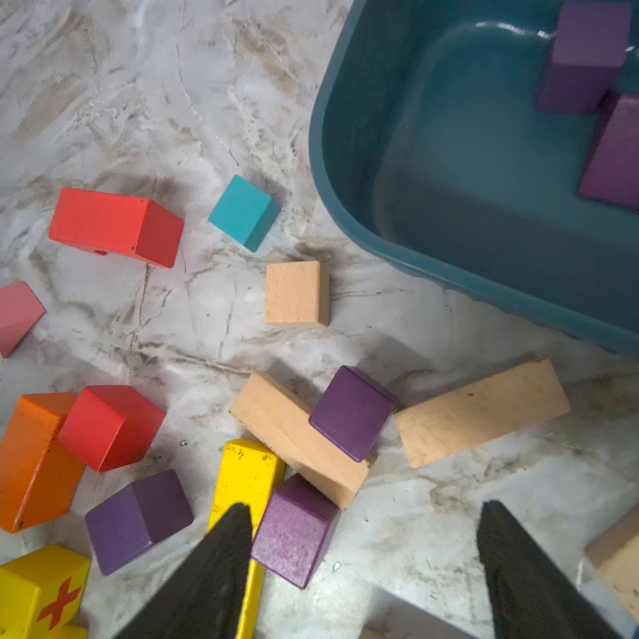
[request] distance from the red cube at <113, 424> to the purple cube at <145, 513> (cm)?
[reply] Roughly 4.3 cm.
[request] For this image, determine the depth of the purple cube at <145, 513>. Answer in cm.
[reply] Roughly 17.2 cm.
[request] distance from camera to the red cube at <113, 424> (cm)?
[reply] Roughly 17.9 cm.
